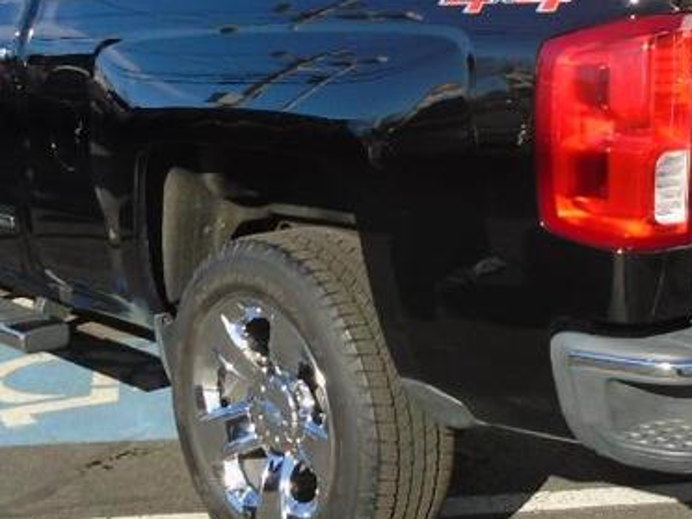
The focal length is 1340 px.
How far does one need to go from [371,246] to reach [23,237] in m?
1.79

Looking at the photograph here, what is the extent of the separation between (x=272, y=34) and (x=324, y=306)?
27.8 inches

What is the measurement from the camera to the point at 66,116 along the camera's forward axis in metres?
4.16

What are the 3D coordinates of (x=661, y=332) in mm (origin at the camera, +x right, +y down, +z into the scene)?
(660, 151, 2788)

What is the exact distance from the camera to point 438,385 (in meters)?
3.12

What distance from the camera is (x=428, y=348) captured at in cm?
309

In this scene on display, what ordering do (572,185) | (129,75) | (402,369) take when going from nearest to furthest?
1. (572,185)
2. (402,369)
3. (129,75)

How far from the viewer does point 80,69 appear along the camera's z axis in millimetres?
4048

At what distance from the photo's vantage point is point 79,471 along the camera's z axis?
4589mm

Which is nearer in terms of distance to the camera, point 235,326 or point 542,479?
point 235,326

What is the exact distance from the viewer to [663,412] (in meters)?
2.72

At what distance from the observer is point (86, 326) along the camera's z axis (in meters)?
6.03

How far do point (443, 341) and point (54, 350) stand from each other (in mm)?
1933

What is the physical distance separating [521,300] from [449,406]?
1.25 ft

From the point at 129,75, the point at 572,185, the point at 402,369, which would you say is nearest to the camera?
the point at 572,185

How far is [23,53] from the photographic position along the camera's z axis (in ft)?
14.2

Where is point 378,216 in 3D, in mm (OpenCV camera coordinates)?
(77, -102, 3137)

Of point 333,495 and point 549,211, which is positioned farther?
point 333,495

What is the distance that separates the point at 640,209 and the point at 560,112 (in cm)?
25

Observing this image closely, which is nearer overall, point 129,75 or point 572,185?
point 572,185

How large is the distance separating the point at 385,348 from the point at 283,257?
1.26ft

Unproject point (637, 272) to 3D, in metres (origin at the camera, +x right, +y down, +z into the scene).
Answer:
(0.60, 0.03, 2.72)

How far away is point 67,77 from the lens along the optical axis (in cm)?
411
